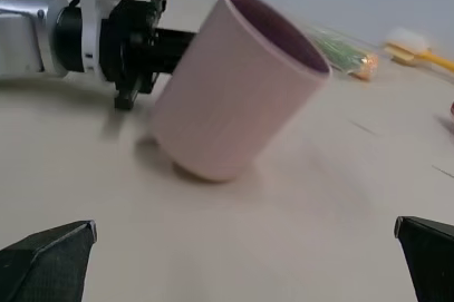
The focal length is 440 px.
How long is the mug @ [229, 86] at its longest point, in cm?
11.3 centimetres

How far should the jaws open to grab the mug @ [229, 86], in cm?
7.2 centimetres

What's the z-distance of the mug @ [229, 86] from the camera, in cm?
24.5 centimetres

